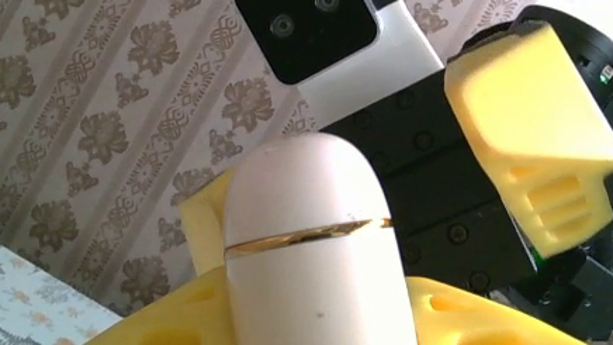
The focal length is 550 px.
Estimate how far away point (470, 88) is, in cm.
9.9
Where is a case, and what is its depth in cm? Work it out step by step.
Pixel: (314, 286)
Opposite edges: (231, 310), (403, 275)
Size in pixels = √((403 - 231)² + (310 - 275)²) = 176 px
Physical size ≈ 2.1 cm
Distance = focal length · physical size / size in pixels = 550 · 2.1 / 176 = 6.6 cm
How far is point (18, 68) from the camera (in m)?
0.707
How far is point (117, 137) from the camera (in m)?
0.707
